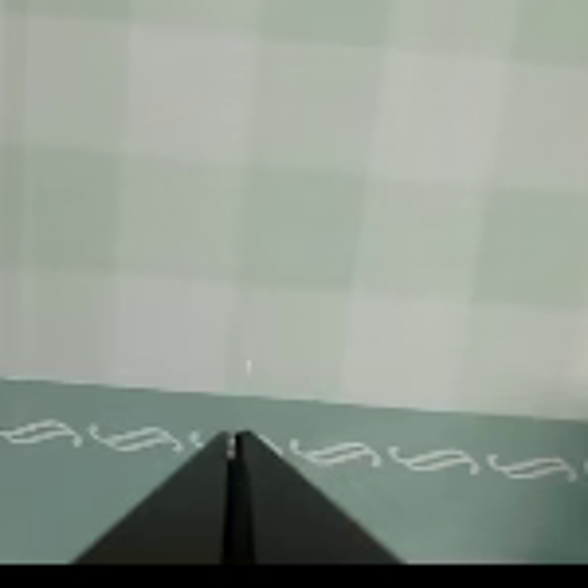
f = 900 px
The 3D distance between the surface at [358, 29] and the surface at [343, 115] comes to 2.8 cm.
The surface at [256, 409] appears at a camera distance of 33.2 cm.
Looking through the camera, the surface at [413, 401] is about 33.8 cm away.
